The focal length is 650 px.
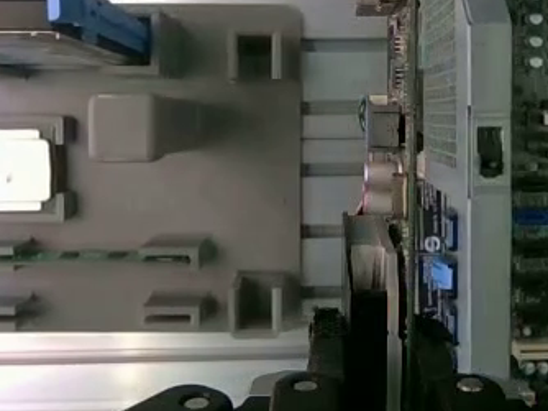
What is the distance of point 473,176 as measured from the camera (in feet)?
0.807

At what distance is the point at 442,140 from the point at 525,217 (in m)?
0.124

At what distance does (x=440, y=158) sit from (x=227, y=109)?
0.158 metres

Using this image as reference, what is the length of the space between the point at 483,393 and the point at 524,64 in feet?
1.059

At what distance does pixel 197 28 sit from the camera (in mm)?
409

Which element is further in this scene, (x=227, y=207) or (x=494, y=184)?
(x=227, y=207)

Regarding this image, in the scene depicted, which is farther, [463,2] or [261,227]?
[261,227]

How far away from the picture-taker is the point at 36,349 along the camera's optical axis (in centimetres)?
45.1

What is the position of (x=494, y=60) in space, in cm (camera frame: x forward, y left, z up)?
(23.8, -8.5, 5.6)

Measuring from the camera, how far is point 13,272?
0.436 meters

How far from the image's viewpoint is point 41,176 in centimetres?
41.1

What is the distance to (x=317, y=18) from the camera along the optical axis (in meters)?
0.407

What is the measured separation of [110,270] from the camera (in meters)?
0.431

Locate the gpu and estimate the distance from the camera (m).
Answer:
(373, 278), 0.143 m

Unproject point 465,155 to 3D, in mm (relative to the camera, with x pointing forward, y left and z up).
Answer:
(250, -76, 20)

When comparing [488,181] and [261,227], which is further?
[261,227]

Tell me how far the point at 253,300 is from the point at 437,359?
283 mm

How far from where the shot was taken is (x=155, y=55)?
0.377 meters
